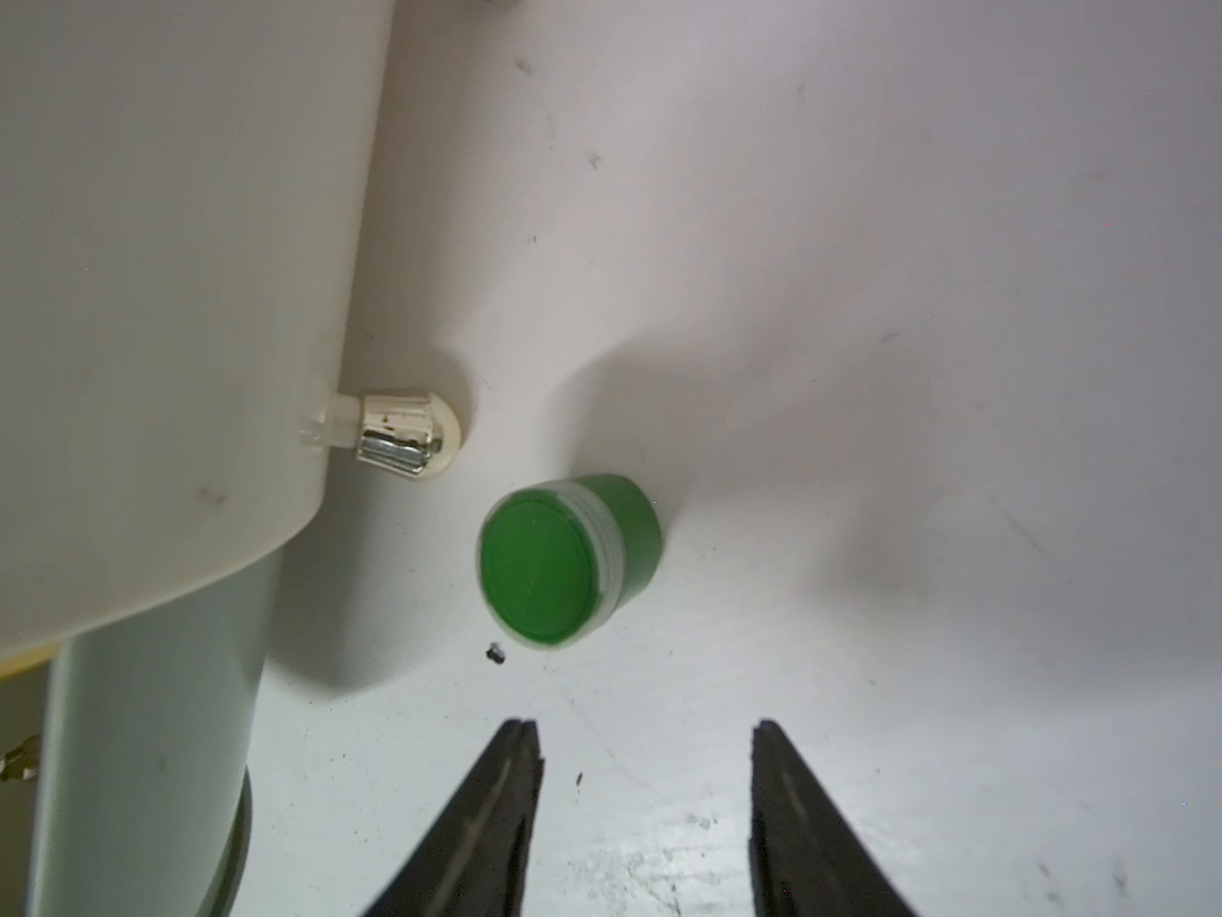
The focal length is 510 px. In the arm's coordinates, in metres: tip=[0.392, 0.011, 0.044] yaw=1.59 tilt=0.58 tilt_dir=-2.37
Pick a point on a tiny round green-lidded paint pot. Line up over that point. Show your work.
Tiny round green-lidded paint pot: pixel (571, 536)
Where the gripper would land: (694, 663)
Error right in the image: about -0.017 m
Error up in the image: about 0.034 m
Image right, in the arm's axes = (cos(yaw), sin(yaw)) = (cos(1.59), sin(1.59)) = (-0.019, 1.000)
Image up, in the arm's axes = (-sin(yaw), cos(yaw)) = (-1.000, -0.019)
Move = error right * image right + error up * image up = -0.017 * (-0.019, 1.000) + 0.034 * (-1.000, -0.019) = (-0.034, -0.018) m
Goal = tip + move = (0.392, 0.011) + (-0.034, -0.018) = (0.358, -0.007) m
Distance to move = sqrt((-0.034)^2 + (-0.018)^2) = 0.038 m
Lined up to begin with (within 0.02 m)? 0.038 >= 0.02, so no
